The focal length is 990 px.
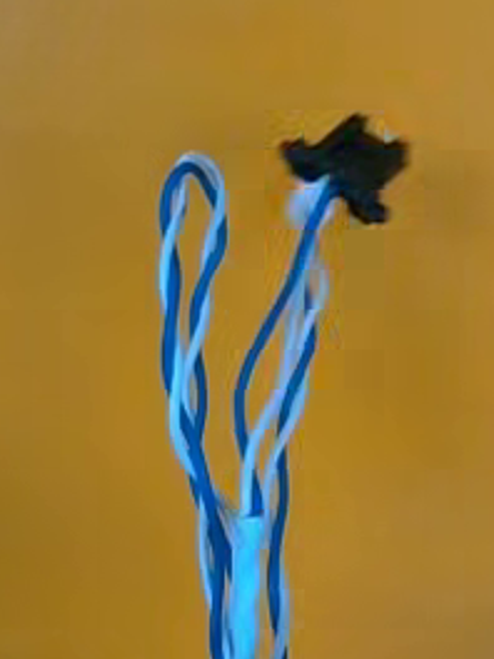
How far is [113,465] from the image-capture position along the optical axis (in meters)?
0.154

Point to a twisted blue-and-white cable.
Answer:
(245, 510)

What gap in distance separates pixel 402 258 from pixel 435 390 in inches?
0.82

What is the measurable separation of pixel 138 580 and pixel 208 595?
0.038 ft

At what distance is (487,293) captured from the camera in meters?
0.144

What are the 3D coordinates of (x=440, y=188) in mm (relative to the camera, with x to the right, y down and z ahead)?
(27, -20, 140)

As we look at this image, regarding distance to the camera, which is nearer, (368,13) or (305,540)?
(368,13)

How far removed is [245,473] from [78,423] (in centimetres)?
2.7

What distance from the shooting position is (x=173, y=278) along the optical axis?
0.472ft

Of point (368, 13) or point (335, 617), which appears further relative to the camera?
point (335, 617)

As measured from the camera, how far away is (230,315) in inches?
5.76

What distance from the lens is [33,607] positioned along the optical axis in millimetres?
161

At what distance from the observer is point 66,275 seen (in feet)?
0.478

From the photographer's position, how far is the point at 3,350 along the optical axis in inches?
5.88

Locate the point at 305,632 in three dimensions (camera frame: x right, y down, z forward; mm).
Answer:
(9, 49, 160)

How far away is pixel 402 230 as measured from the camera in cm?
14.2
